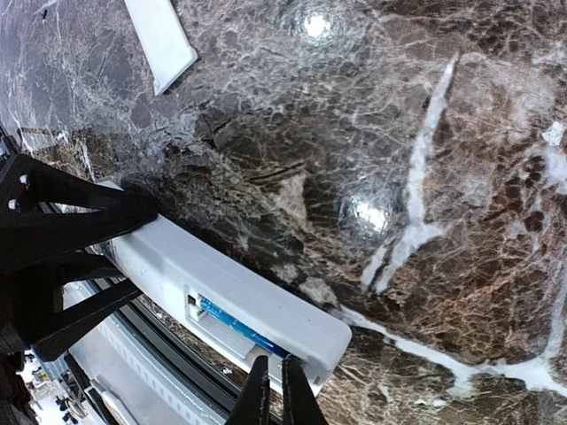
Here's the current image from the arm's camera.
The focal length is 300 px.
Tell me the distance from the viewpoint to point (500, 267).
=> 66 mm
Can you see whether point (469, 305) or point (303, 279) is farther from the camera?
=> Point (303, 279)
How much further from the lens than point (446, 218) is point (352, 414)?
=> 42 mm
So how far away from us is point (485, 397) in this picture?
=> 77 mm
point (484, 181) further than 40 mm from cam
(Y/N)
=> Y
